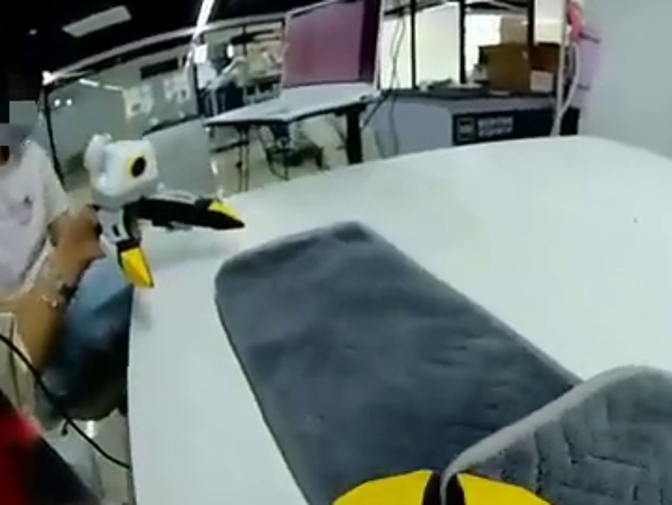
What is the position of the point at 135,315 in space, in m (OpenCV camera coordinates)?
(-0.214, 0.058, 0.375)

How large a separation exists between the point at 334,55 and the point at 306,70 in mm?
106

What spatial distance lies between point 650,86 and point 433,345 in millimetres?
2645

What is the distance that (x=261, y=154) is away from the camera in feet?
15.61

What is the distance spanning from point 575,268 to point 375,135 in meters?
2.62

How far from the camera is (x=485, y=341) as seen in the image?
241 millimetres

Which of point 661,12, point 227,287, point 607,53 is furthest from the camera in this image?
point 607,53

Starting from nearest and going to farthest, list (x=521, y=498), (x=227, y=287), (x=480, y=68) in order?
(x=521, y=498) < (x=227, y=287) < (x=480, y=68)

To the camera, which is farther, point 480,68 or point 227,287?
point 480,68

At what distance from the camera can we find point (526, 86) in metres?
2.69

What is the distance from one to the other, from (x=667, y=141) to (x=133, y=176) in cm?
272.7

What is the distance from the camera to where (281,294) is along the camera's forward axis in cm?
32.3

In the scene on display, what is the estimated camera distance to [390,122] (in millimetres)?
2611

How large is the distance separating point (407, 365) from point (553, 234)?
0.28 metres

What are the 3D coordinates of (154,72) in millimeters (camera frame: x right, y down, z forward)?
(-3010, -2833, 5340)

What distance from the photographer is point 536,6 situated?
9.339 feet

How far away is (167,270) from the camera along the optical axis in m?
0.46

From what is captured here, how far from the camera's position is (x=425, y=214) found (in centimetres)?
48.8

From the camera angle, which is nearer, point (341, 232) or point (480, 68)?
point (341, 232)

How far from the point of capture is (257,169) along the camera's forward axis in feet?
13.87

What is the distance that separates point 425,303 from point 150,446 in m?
0.22

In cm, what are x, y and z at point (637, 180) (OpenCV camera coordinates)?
(54.0, -15.2, 56.7)

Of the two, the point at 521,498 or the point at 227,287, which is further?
the point at 227,287
